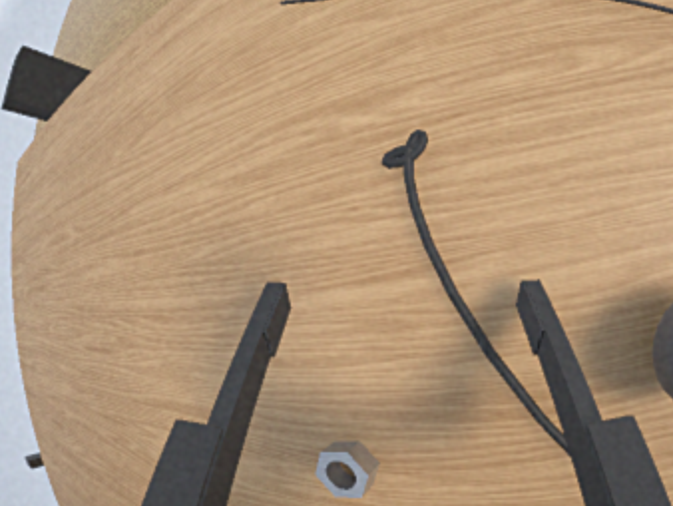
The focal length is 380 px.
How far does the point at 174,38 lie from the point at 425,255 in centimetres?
33.7

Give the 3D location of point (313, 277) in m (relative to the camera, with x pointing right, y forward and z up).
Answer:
(-0.014, 0.231, -0.015)

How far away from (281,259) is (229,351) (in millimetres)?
83

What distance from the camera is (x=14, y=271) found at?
61.0 centimetres

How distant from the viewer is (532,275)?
0.169 metres

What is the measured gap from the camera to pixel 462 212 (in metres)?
0.187

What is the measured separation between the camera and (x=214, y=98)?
28.6 centimetres

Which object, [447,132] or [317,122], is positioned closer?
[447,132]

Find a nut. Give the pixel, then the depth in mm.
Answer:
[341,477], 213 mm

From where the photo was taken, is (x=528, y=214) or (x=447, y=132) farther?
(x=447, y=132)

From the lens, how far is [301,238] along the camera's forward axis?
0.236 metres

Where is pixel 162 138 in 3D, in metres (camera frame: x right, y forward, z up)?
(-0.164, 0.320, 0.101)

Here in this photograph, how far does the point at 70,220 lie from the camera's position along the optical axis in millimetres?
429

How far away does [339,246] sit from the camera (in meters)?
0.222

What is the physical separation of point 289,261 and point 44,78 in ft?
5.339

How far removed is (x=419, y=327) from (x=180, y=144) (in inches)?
9.72

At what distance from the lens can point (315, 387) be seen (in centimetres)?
22.9

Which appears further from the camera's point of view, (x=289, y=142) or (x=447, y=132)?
(x=289, y=142)
